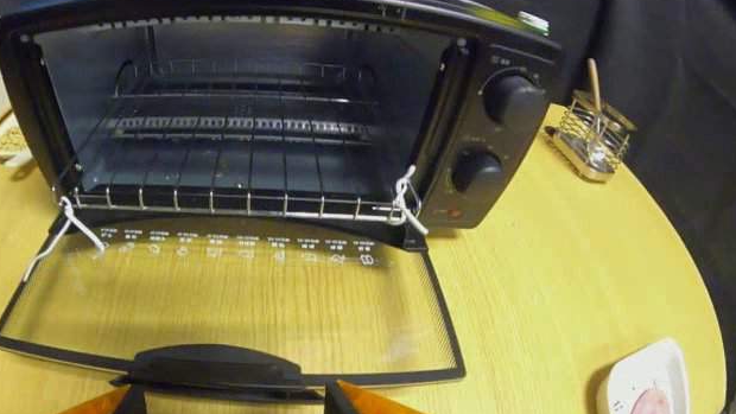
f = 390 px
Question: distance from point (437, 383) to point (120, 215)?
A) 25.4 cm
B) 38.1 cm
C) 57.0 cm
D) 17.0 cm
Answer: A

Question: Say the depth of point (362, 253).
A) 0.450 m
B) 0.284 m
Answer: B

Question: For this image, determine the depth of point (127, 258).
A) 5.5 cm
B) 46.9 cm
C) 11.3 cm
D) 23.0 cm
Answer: D

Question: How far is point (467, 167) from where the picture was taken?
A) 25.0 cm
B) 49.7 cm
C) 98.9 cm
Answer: A

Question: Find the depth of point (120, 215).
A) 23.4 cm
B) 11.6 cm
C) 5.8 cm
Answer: A

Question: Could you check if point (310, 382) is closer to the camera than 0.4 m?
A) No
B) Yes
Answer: B

